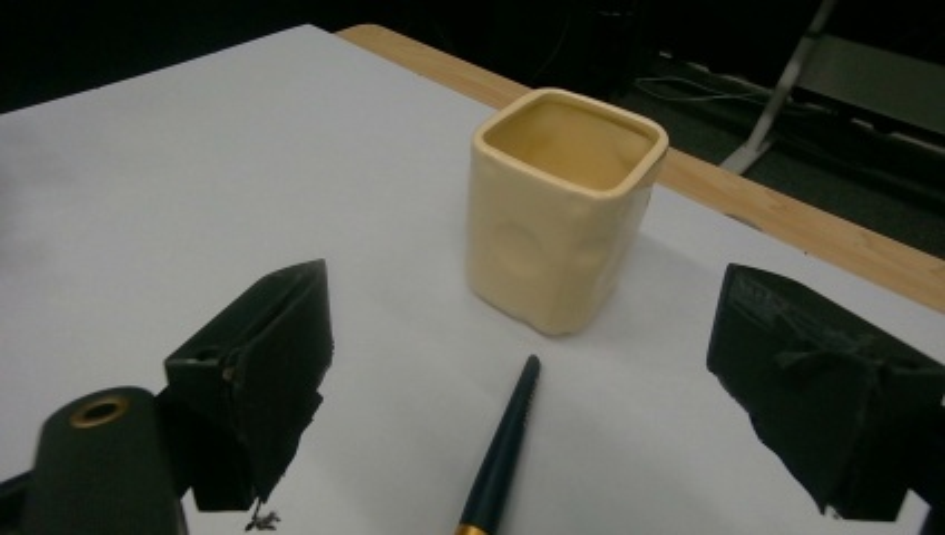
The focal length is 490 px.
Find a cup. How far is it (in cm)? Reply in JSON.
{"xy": [564, 210], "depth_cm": 21.7}
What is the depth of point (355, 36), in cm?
63.2
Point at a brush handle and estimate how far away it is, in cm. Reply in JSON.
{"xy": [502, 444], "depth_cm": 23.4}
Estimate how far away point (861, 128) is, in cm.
171.7
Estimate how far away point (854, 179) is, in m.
1.515
